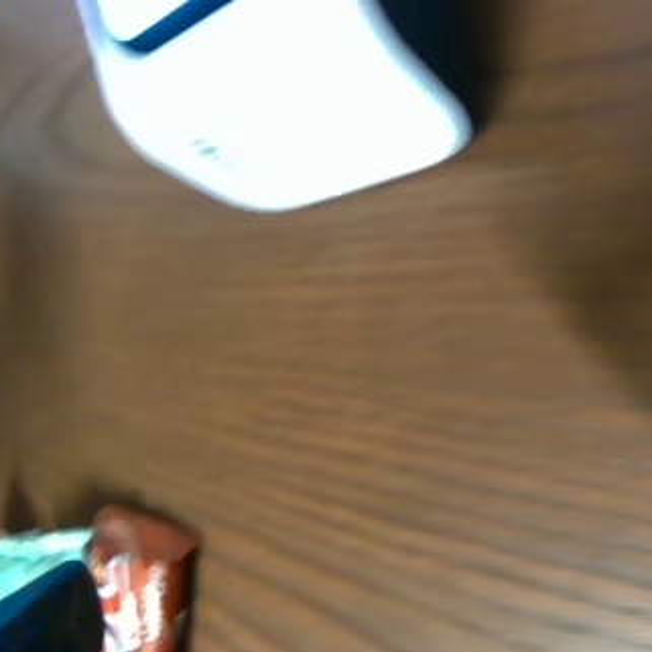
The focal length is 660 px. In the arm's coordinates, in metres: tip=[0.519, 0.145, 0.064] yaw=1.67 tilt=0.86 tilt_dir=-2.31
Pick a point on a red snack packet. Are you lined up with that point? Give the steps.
Red snack packet: at (143, 547)
Where the gripper would land, going straight down: (587, 559)
Offset right in the picture ≈ -0.163 m
Offset up in the picture ≈ -0.007 m
Picture right, in the arm's axes = (cos(yaw), sin(yaw)) = (cos(1.67), sin(1.67)) = (-0.099, 0.995)
Picture up, in the arm's axes = (-sin(yaw), cos(yaw)) = (-0.995, -0.099)
Move = offset right * picture right + offset up * picture up = -0.163 * (-0.099, 0.995) + (-0.007) * (-0.995, -0.099) = (0.023, -0.161) m
New position = tip + move = (0.519, 0.145) + (0.023, -0.161) = (0.542, -0.016) m
Distance to move = sqrt(0.023^2 + (-0.161)^2) = 0.163 m
Lined up (within 0.02 m)? 0.163 >= 0.02, so no
